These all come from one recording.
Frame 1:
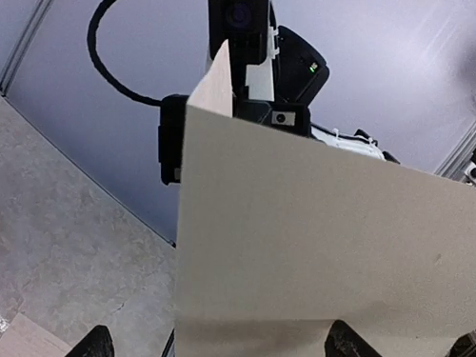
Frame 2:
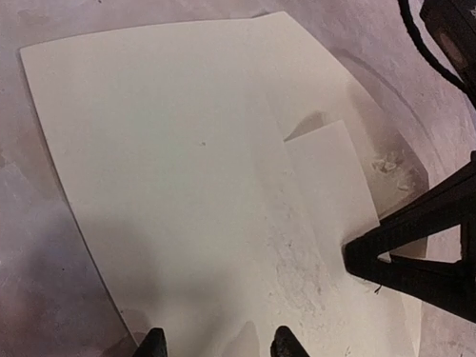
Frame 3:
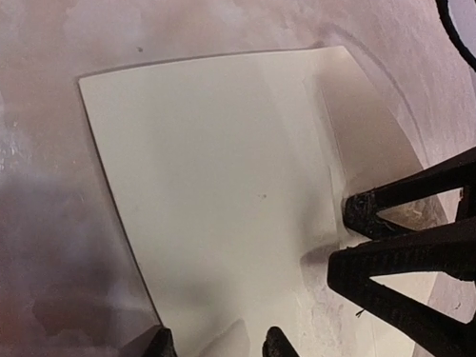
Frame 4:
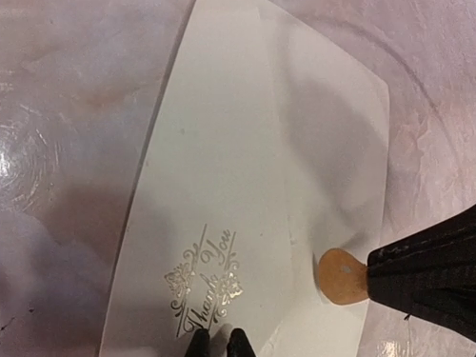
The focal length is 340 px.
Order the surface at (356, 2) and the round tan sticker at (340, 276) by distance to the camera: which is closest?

Comparing how far the surface at (356, 2) and the round tan sticker at (340, 276) are from the camera, the nearer is the round tan sticker at (340, 276).

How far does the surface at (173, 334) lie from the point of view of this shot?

The camera is separated from the surface at (173, 334) by 9.3 centimeters.

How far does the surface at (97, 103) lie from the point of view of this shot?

In this image, the depth of the surface at (97, 103) is roughly 8.9 centimeters.

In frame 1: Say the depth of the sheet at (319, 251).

The image puts the sheet at (319, 251) at a depth of 8.5 centimeters.

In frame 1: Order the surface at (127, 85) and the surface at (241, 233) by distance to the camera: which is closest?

Between the surface at (127, 85) and the surface at (241, 233), the one closer to the camera is the surface at (241, 233).

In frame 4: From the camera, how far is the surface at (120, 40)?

Judging by eye, the surface at (120, 40) is 9.4 centimeters from the camera.

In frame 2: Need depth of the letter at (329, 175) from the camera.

In camera coordinates, the letter at (329, 175) has a depth of 15.9 centimeters.

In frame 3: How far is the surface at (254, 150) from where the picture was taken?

The camera sees the surface at (254, 150) at a depth of 12.4 centimeters.

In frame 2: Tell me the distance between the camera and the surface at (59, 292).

In camera coordinates, the surface at (59, 292) has a depth of 8.3 centimeters.

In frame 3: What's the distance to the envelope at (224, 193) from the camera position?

The camera is separated from the envelope at (224, 193) by 11.4 centimeters.

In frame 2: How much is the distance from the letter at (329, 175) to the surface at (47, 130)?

The estimated distance from the surface at (47, 130) to the letter at (329, 175) is 12.3 centimeters.

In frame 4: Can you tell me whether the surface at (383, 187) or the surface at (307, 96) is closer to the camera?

Between the surface at (383, 187) and the surface at (307, 96), the one closer to the camera is the surface at (307, 96).

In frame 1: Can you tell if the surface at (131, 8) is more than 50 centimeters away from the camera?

yes

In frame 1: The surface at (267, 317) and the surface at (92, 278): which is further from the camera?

Out of the surface at (267, 317) and the surface at (92, 278), the one further from the camera is the surface at (92, 278).

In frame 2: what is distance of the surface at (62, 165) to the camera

The surface at (62, 165) has a depth from the camera of 9.2 centimeters.

